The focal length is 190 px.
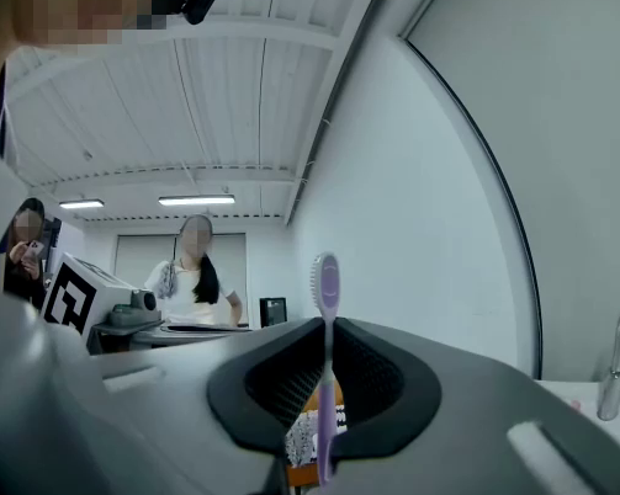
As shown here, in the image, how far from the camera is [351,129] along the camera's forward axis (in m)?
1.18

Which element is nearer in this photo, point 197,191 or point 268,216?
point 197,191

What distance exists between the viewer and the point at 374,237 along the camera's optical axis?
100.0cm

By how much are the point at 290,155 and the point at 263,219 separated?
230.0 cm

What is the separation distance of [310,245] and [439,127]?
217.2 centimetres

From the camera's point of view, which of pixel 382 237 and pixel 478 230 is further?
pixel 382 237

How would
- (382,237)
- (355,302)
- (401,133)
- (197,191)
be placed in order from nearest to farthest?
(401,133) < (382,237) < (355,302) < (197,191)

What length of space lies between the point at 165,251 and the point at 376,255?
4.89 meters

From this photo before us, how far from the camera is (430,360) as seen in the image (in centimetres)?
6.4

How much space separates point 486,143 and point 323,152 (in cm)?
162.8

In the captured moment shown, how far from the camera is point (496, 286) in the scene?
1.197 ft

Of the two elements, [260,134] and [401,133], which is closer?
[401,133]

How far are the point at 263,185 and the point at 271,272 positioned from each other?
1.96 meters

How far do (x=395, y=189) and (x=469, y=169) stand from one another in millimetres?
384

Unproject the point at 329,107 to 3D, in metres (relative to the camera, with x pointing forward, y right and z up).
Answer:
(1.546, 0.167, 1.384)

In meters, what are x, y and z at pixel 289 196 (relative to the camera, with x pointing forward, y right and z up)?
(3.509, -0.416, 0.982)

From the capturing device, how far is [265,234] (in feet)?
14.27

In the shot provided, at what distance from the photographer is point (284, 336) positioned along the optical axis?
0.290ft

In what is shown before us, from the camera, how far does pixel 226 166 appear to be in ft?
8.02

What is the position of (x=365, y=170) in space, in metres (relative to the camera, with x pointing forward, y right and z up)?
(1.042, 0.334, 0.471)

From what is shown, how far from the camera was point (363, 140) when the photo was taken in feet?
3.40

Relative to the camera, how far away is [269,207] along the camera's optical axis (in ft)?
12.92

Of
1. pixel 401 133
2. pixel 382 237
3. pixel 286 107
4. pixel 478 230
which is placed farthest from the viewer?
pixel 286 107
